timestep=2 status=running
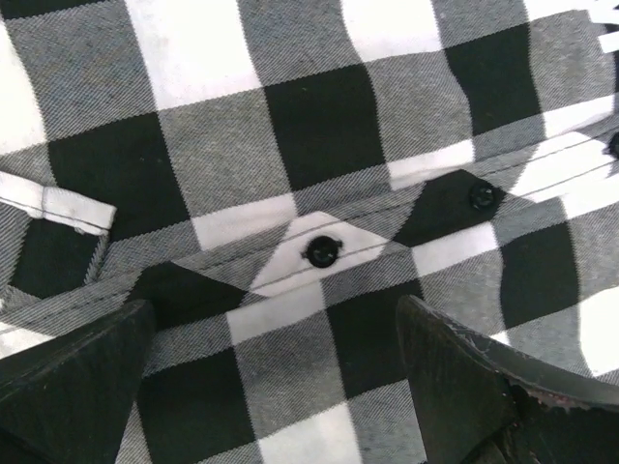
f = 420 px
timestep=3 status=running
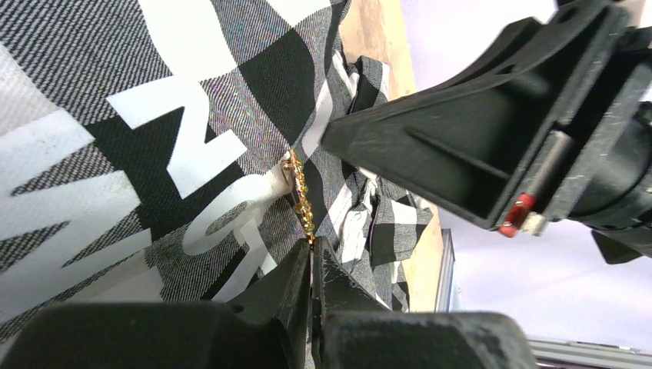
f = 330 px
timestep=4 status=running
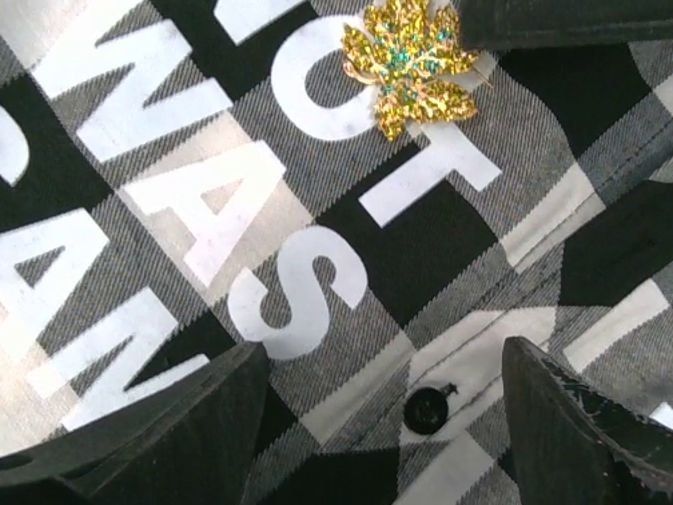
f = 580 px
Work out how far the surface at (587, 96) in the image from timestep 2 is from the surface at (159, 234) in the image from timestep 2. 19.1 centimetres
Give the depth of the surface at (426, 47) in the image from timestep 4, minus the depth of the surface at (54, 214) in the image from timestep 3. 8.1 centimetres
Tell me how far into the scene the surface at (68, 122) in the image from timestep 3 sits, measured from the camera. 7.9 centimetres
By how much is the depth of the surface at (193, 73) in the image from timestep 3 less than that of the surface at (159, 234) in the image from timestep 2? 3.1 centimetres
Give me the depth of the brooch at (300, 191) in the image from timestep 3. 14.9 centimetres
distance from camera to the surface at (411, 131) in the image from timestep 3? 14.7 centimetres
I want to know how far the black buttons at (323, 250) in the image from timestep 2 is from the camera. 16.2 centimetres
